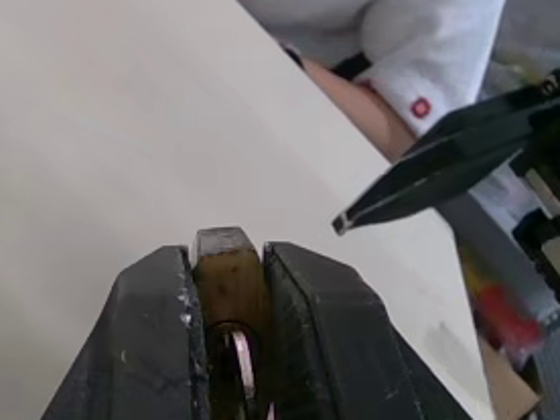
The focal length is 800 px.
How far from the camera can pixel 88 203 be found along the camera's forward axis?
0.26 meters

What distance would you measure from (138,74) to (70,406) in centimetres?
31.9

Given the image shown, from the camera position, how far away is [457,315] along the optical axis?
0.56 m

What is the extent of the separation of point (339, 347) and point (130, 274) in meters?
0.03

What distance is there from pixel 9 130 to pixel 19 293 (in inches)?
2.74

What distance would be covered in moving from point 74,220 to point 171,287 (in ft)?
0.55

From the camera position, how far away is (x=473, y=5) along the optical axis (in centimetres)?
78.9

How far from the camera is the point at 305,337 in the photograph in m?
0.08

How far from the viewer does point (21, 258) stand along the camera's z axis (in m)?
0.21

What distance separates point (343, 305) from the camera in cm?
8.1

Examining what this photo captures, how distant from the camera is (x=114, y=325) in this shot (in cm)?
7.7

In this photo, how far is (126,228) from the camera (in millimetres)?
267

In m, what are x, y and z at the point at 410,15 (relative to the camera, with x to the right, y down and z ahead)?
(0.122, -0.185, 0.788)

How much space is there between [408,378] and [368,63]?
0.79 m

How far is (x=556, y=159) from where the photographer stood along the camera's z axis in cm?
21.8

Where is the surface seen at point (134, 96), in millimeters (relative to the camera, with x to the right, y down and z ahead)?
(-64, -51, 352)

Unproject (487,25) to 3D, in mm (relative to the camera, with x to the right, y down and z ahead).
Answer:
(197, -178, 809)
